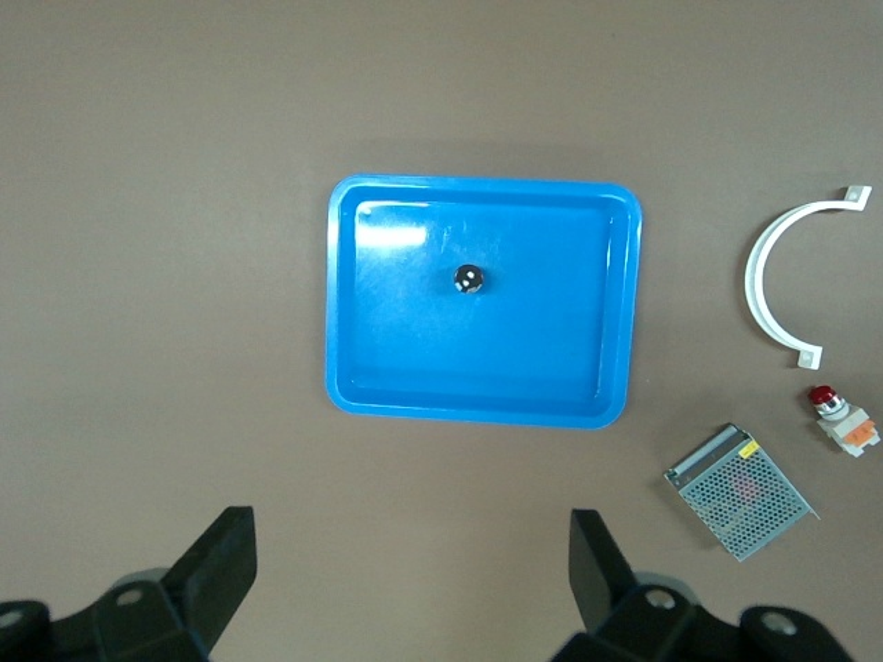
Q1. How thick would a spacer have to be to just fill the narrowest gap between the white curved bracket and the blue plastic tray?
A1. 12 cm

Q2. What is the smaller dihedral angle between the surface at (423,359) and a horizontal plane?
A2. 0°

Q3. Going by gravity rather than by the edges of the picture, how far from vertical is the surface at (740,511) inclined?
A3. 88°

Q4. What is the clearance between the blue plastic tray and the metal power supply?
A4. 9 cm

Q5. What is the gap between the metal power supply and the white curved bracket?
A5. 9 cm

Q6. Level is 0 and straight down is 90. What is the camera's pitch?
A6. 82°

